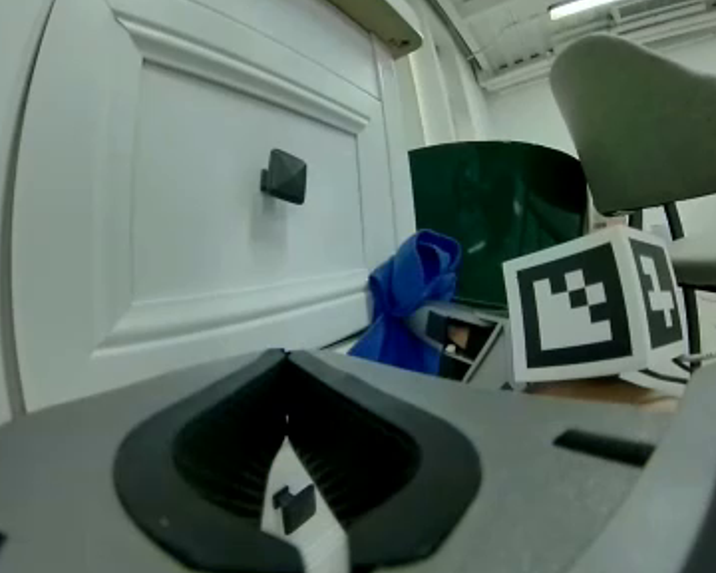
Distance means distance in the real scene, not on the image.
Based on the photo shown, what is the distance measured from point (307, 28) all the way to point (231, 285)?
0.709 feet

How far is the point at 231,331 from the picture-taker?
15.1 centimetres

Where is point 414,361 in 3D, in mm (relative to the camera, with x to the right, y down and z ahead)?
(47, 62, 260)

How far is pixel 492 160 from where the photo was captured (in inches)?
21.30

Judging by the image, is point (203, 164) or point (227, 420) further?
point (203, 164)

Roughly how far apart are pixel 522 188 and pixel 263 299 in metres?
0.571

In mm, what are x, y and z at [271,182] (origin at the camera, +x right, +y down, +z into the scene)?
(-47, -57, 153)

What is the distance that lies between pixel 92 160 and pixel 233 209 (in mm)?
80

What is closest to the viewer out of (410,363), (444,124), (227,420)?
(227,420)

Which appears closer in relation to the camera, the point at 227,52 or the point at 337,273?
the point at 227,52

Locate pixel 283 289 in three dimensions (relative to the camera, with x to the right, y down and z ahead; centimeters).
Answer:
(-4.6, 0.3, 18.6)

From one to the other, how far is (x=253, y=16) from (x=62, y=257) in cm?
19.3

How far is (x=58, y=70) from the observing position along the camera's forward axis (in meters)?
0.062

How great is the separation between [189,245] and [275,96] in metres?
0.116

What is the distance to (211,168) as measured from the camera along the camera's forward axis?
13.8cm

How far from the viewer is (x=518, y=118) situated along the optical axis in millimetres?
3249

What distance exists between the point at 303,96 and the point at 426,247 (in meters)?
0.151

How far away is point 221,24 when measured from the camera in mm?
121

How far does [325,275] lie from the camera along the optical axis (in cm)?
22.0

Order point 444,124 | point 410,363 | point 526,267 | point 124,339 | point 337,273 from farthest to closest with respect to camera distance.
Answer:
point 444,124, point 410,363, point 337,273, point 526,267, point 124,339

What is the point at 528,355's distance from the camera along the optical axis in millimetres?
150

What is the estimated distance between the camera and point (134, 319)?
110 mm

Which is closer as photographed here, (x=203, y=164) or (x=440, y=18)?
(x=203, y=164)
